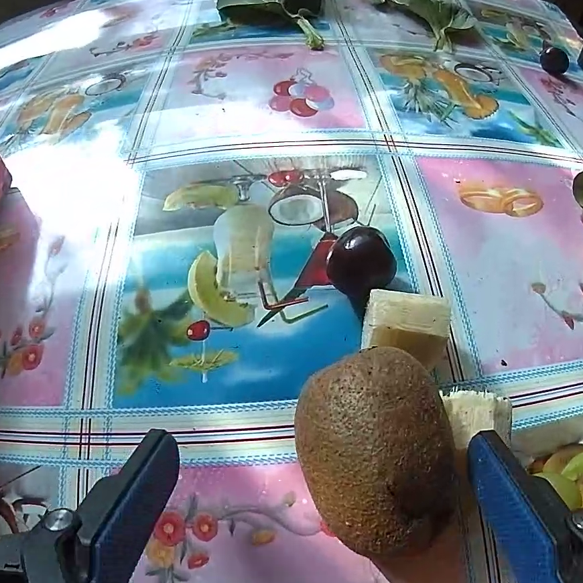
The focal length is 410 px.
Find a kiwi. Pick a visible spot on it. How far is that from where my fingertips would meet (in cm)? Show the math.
Where the fingertips would meet: at (321, 429), depth ≈ 13.1 cm
Kiwi: at (373, 435), depth ≈ 9.9 cm
Ahead = object depth − fingertip depth = 9.9 − 13.1 = -3.2 cm
Right of the fingertips ≈ 1.3 cm
Down from the fingertips ≈ -0.6 cm
Total distance = √(ahead² + right² + down²) = √((-3.2)² + 1.3² + (-0.6)²) = 3.5 cm
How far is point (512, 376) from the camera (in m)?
0.157
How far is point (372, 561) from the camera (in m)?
0.122
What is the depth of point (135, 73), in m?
0.254
